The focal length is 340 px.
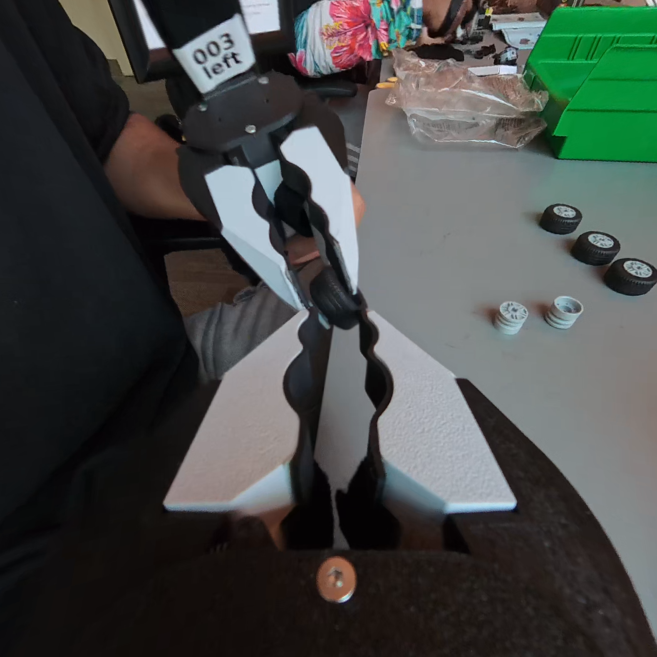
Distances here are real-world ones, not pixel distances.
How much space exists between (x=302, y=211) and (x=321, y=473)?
14.6cm

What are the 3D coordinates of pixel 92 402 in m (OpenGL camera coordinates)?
(-0.162, -0.052, -0.237)

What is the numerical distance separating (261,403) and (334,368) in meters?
0.127

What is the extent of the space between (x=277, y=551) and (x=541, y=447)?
0.173 metres

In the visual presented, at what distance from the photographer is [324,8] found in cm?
73.1

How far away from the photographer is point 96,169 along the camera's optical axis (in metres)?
0.282

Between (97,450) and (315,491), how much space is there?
167 millimetres

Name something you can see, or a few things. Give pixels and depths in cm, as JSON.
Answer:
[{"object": "wheel", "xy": [334, 299], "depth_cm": 14.8}]

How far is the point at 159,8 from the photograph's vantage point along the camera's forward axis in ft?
0.545

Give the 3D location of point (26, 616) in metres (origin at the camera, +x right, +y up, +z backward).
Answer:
(-0.175, -0.169, -0.194)

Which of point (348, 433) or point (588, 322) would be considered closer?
point (348, 433)

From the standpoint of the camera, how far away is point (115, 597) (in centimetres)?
5.0

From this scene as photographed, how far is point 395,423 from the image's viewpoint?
0.078m

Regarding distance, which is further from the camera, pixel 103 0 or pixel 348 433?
pixel 103 0

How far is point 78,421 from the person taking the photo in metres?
0.227

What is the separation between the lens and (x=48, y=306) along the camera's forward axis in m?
0.221

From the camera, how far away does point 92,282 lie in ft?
0.825

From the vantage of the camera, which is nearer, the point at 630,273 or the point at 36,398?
the point at 36,398
